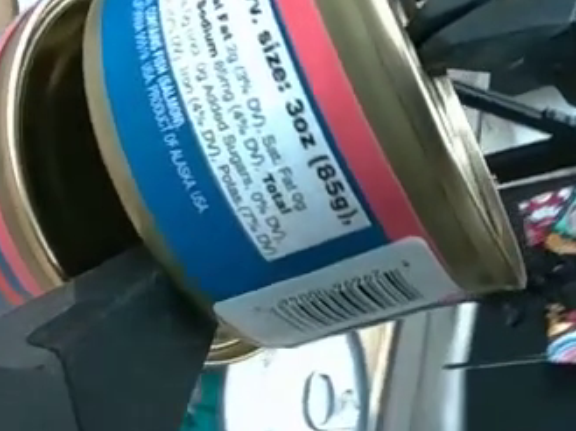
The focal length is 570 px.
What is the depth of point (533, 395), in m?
2.35
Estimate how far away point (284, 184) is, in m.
0.08
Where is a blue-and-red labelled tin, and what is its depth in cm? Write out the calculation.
Pixel: (307, 190)
Opposite edges: (124, 204), (415, 61)
Size in the image = sqrt((415 - 124)^2 + (204 - 61)^2) = 324 px
Physical size ≈ 4.7 cm
Distance from the camera = focal length * physical size / size in the image = 570 * 4.7 / 324 = 8.3 cm
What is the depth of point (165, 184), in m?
0.08
